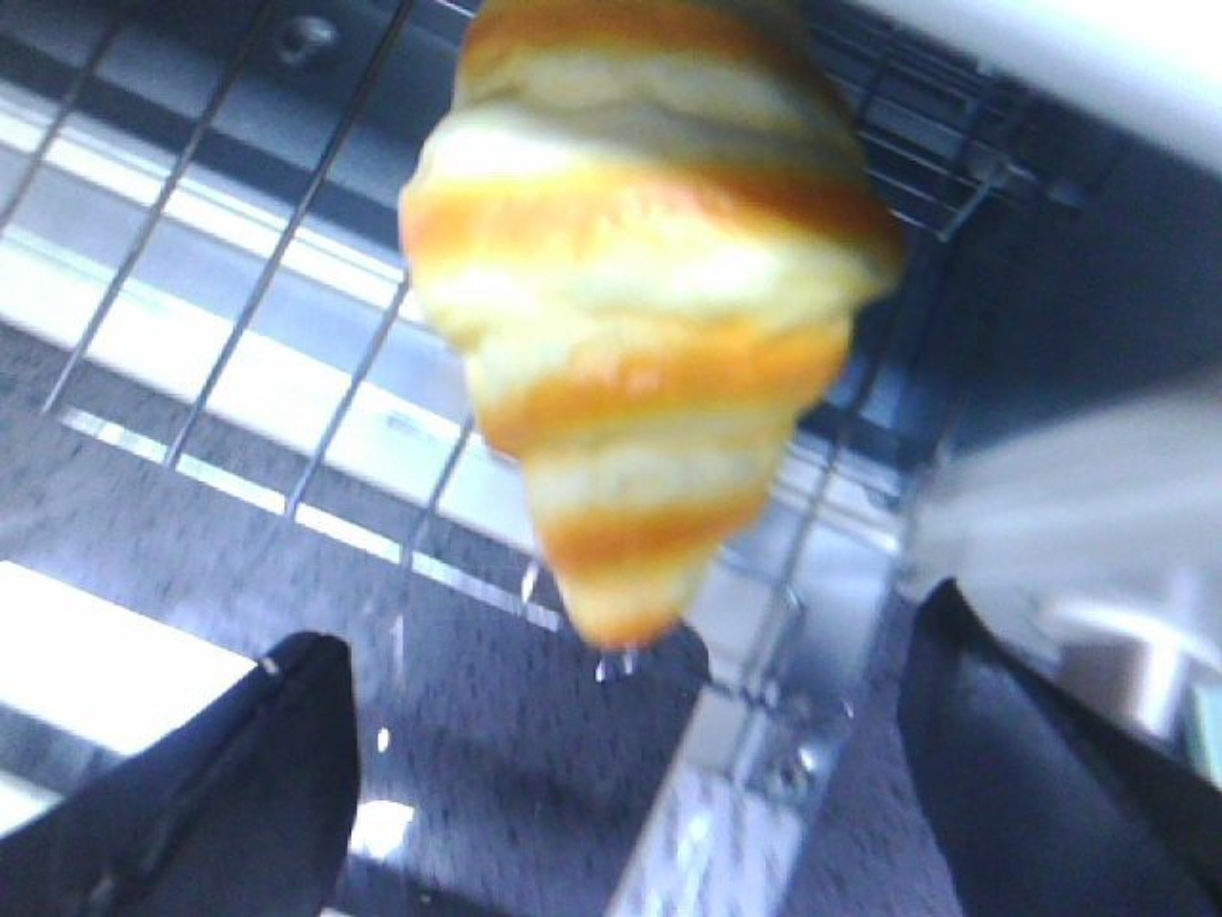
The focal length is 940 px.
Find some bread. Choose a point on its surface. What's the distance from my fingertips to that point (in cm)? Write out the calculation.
Where the fingertips would meet: pixel (629, 694), depth ≈ 11.7 cm
Bread: pixel (646, 230), depth ≈ 13.8 cm
Forward = object depth - fingertip depth = 13.8 - 11.7 = 2.1 cm
Right of the fingertips ≈ 0.3 cm
Down from the fingertips ≈ -6.2 cm
Total distance = √(forward² + right² + down²) = √(2.1² + 0.3² + (-6.2)²) = 6.6 cm
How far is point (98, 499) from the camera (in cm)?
23.6
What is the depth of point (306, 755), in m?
0.100
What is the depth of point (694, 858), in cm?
20.7
